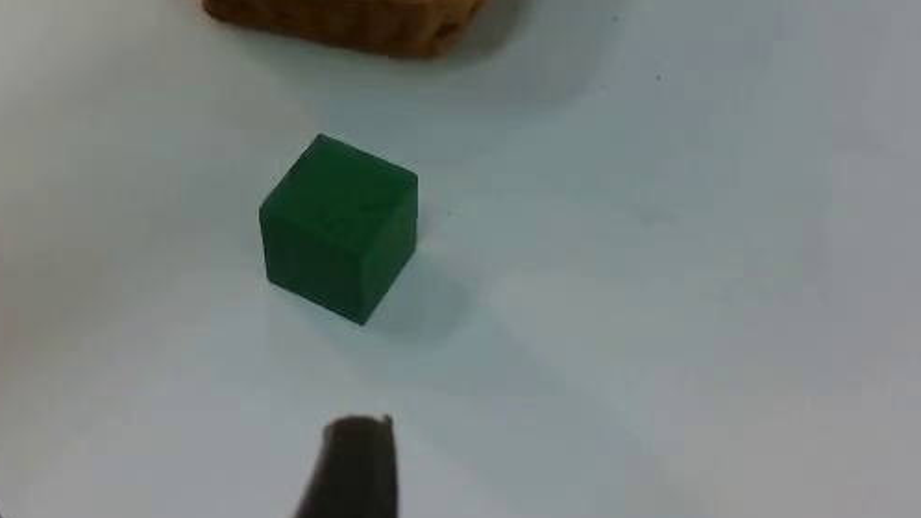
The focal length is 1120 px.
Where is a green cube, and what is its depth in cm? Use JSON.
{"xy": [339, 228], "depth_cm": 44.9}
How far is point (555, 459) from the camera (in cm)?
43.1
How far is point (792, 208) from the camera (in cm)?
50.7
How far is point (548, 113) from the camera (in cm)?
55.2
